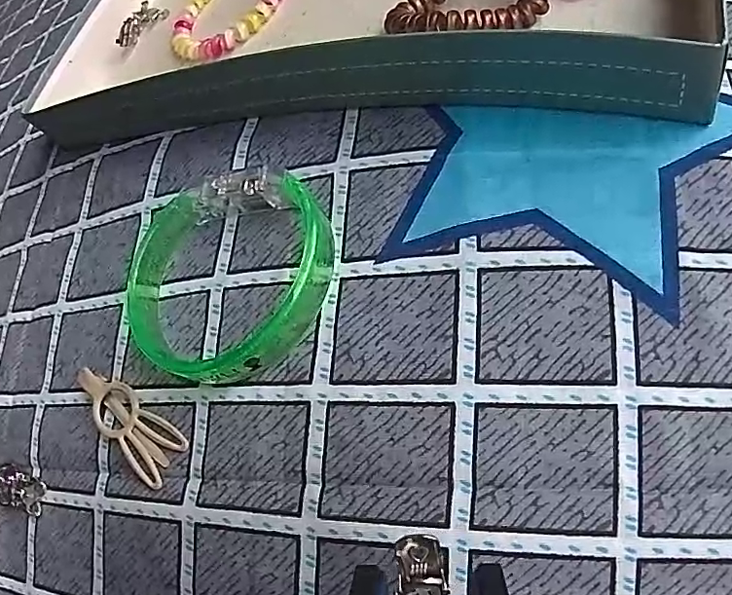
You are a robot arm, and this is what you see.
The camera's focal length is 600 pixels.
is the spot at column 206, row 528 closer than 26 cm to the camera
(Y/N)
Y
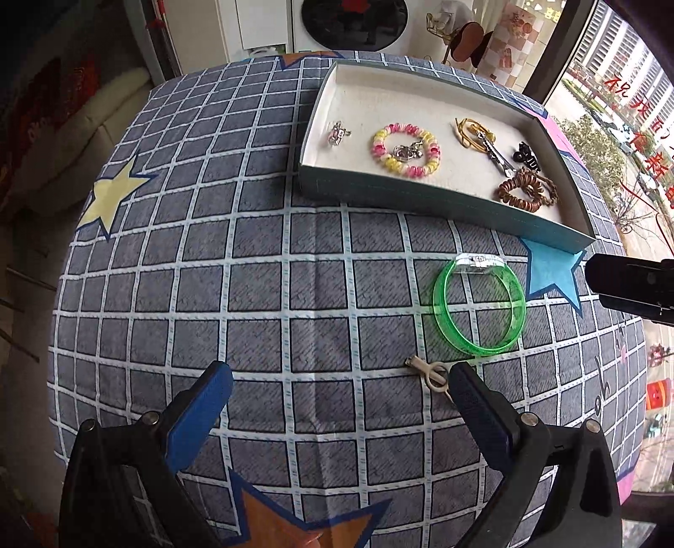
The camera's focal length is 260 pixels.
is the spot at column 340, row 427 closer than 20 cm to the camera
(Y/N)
Y
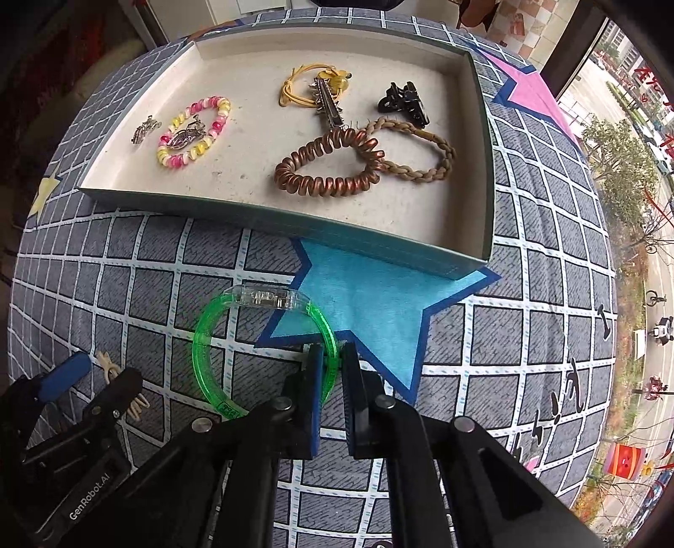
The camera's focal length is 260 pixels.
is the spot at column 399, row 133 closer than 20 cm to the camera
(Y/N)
Y
